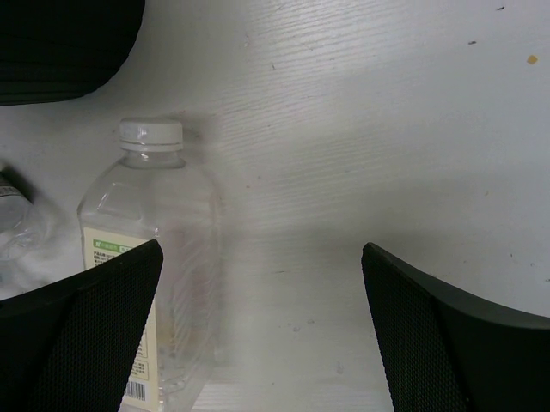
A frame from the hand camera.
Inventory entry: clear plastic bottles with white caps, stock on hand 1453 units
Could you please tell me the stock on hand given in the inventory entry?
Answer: 1453 units
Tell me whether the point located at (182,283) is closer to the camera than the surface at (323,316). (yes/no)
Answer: Yes.
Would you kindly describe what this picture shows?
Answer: A clear, white-capped plastic bottle with a label lies on a pale, scuffed surface, with two dark gripper fingers in the foreground, a dark object at the top left and part of another clear object at the left edge.
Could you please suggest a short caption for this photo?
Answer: Clear bottle near gripper fingers
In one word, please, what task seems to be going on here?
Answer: Grasping
